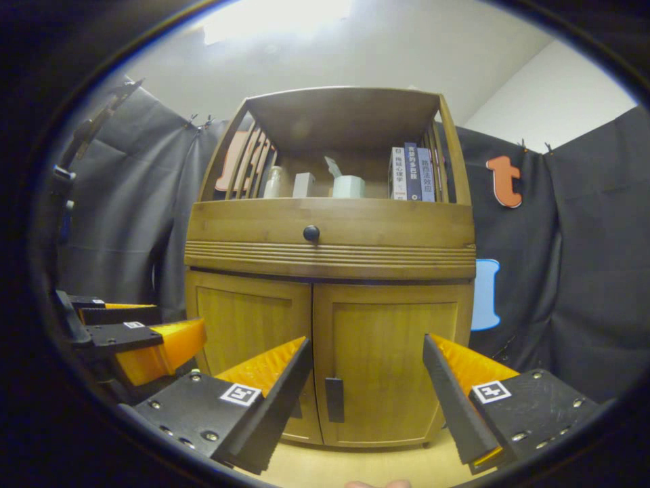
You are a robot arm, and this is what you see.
Measured from the camera, the spot at pixel 217,108 is 175cm away.
The spot at pixel 270,392 is at a depth of 8cm.
The camera sees the spot at pixel 275,268 at a depth of 35cm.
Of the spot at pixel 307,189 and the spot at pixel 429,390, the lower depth value goes to the spot at pixel 429,390.
By my estimate, the spot at pixel 235,124 is 56cm from the camera.
The spot at pixel 490,232 appears at a camera distance of 75cm.
